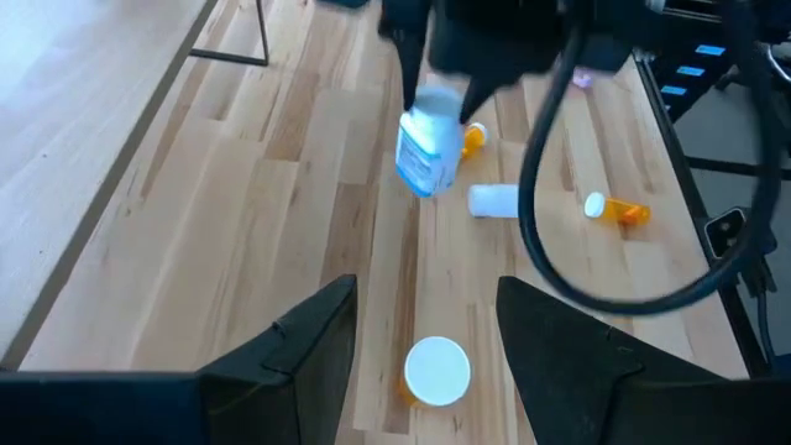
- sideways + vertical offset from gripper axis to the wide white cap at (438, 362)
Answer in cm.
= right by 1.7, down by 12.7
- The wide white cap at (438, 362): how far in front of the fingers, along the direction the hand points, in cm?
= 13.0
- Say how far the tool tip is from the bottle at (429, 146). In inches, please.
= 8.6
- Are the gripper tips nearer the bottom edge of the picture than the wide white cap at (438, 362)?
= no
